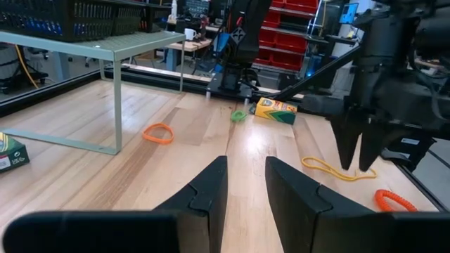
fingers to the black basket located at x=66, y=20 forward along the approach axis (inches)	8
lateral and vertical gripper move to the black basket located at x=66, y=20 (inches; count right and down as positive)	-8, -3
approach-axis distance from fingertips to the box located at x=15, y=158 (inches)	6
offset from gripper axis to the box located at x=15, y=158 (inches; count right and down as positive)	-11, 3
